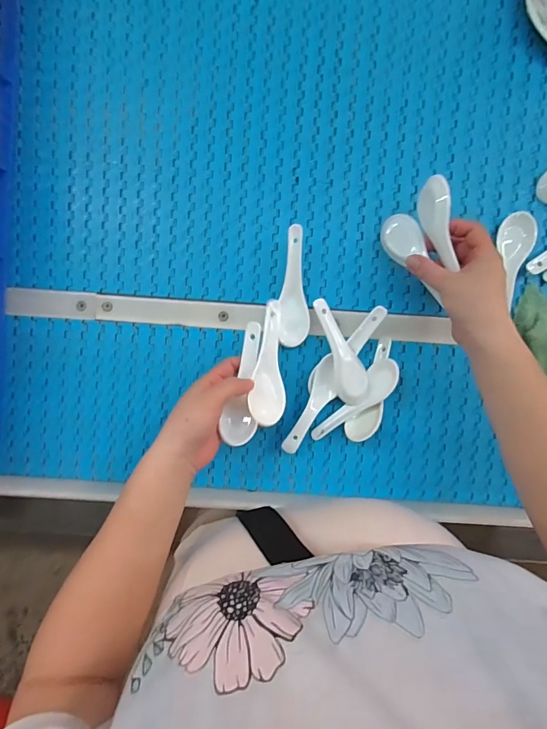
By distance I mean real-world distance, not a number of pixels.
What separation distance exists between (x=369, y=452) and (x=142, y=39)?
53.3 centimetres

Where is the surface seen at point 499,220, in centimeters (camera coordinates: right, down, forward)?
(25.7, -16.4, 44.5)

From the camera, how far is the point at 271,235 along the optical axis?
45.0 centimetres

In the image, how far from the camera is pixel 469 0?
0.430 m

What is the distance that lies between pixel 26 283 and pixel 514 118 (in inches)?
23.09

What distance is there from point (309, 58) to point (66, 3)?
0.899ft

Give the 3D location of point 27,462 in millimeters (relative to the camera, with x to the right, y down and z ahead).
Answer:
(-290, 116, 461)

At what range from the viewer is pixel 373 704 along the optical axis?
0.174 meters

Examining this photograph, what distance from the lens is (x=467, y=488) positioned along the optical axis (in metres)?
0.469

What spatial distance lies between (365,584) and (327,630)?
4.0 cm

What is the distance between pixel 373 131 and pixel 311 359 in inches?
10.50

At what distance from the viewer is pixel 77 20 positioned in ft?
1.418

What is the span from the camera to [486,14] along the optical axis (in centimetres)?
43.2

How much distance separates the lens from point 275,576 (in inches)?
10.07

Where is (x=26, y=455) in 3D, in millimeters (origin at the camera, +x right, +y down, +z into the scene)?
(-291, 107, 461)

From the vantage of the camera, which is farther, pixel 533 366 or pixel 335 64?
pixel 335 64

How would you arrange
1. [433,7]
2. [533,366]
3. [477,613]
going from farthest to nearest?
[433,7], [533,366], [477,613]

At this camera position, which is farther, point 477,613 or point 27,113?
point 27,113

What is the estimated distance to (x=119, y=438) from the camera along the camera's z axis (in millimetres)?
464

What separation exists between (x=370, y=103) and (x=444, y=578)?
469 millimetres

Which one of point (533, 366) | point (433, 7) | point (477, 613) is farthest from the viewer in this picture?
point (433, 7)

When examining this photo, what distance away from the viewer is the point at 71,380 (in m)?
0.460
